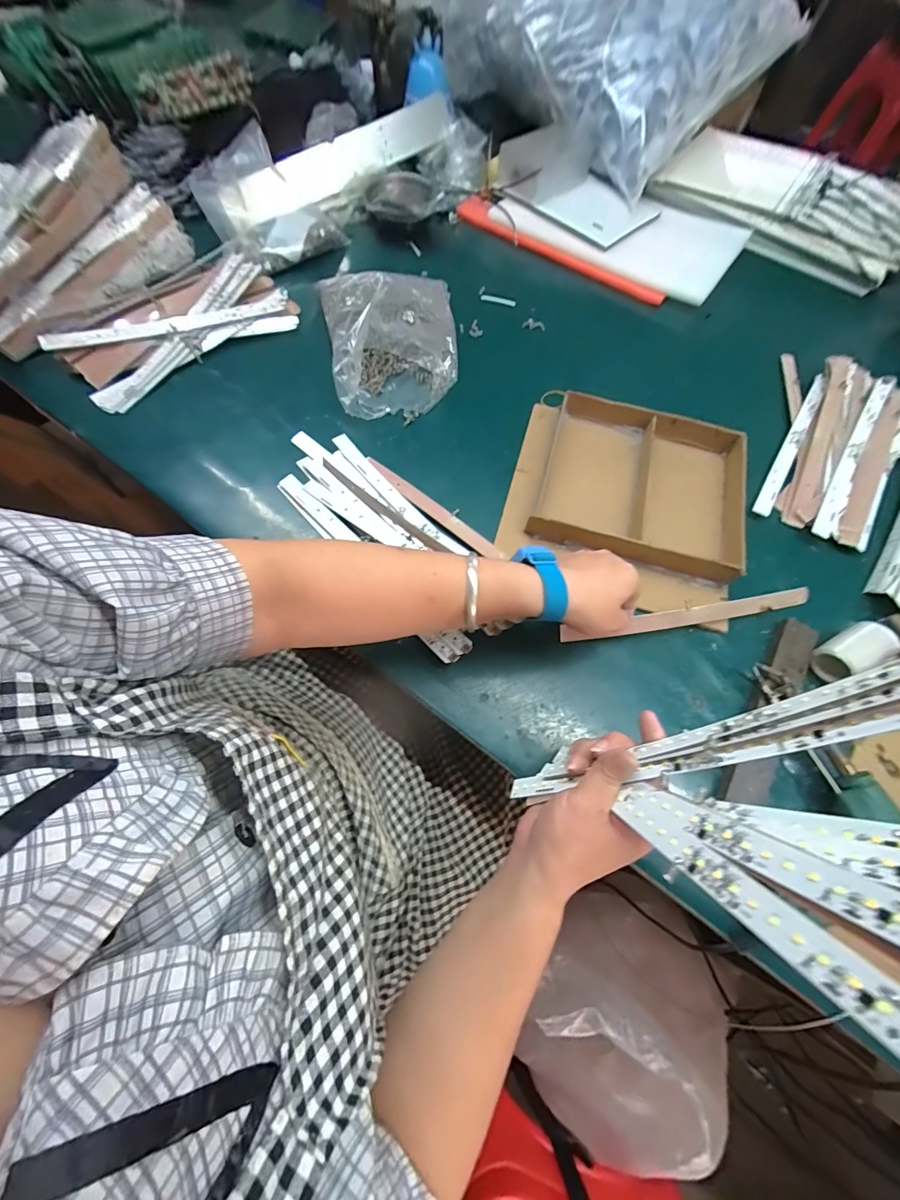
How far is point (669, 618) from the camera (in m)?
0.41
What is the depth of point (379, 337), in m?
0.52
